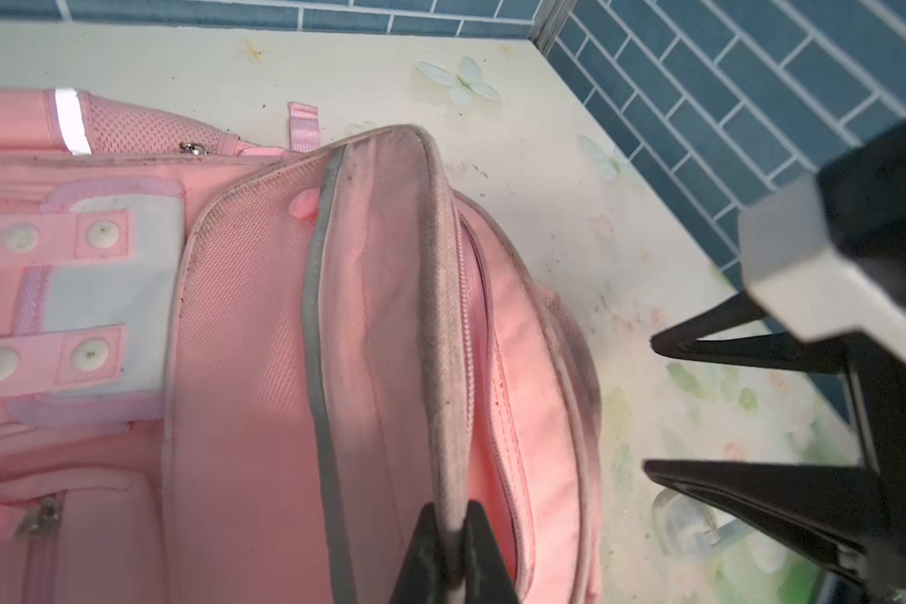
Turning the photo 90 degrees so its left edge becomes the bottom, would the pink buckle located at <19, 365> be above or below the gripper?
below

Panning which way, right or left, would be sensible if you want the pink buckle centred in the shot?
left

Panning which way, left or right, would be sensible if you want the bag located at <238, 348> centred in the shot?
left

